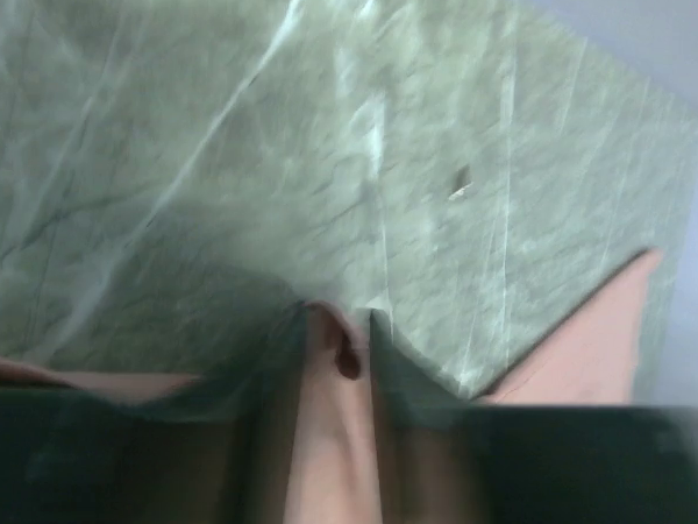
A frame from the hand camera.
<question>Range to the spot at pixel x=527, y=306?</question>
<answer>29.0 centimeters</answer>
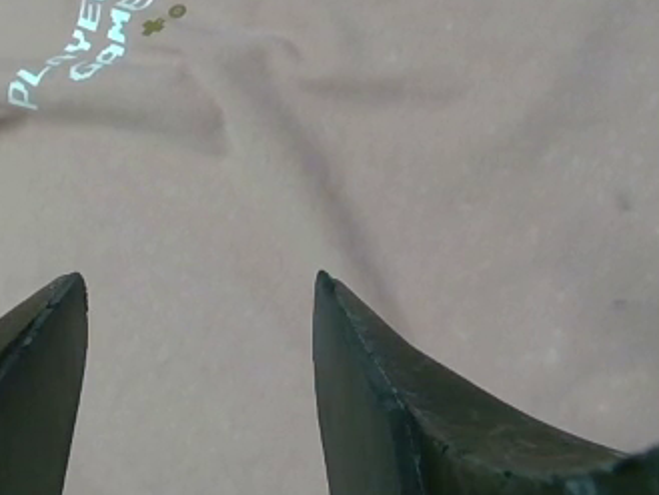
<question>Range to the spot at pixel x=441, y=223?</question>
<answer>28.2 centimeters</answer>
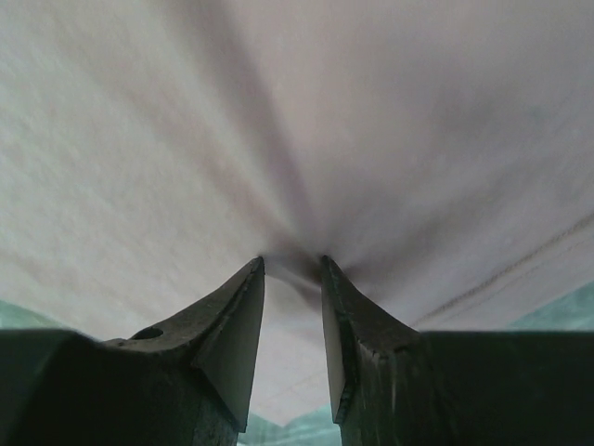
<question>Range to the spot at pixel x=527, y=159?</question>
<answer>11.1 centimeters</answer>
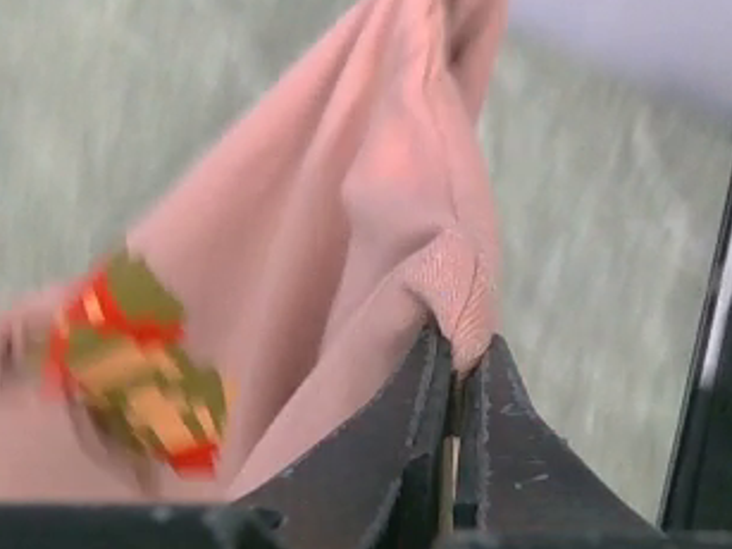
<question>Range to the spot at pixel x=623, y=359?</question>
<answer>61.7 centimeters</answer>
